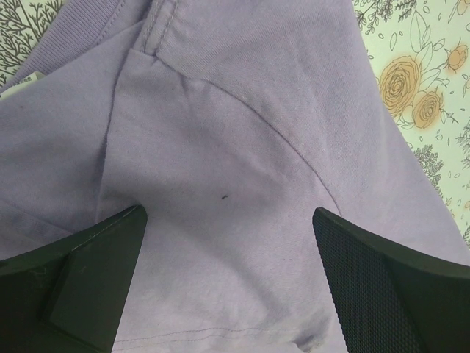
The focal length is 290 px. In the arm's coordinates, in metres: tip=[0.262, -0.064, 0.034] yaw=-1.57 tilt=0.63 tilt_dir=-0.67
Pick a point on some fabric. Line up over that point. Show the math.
Fabric: pixel (217, 114)
Spot straight below the gripper: (213, 198)
Offset right in the image ≈ 0.003 m
Offset up in the image ≈ 0.048 m
Image right, in the arm's axes = (cos(yaw), sin(yaw)) = (cos(-1.57), sin(-1.57)) = (0.001, -1.000)
Image up, in the arm's axes = (-sin(yaw), cos(yaw)) = (1.000, 0.001)
Move = offset right · image right + offset up · image up = 0.003 · (0.001, -1.000) + 0.048 · (1.000, 0.001) = (0.048, -0.003) m
New position = tip + move = (0.262, -0.064) + (0.048, -0.003) = (0.310, -0.067) m
Distance to move = √(0.048² + (-0.003)²) = 0.048 m
Already lined up (within 0.02 m)? 0.048 ≥ 0.02, so no
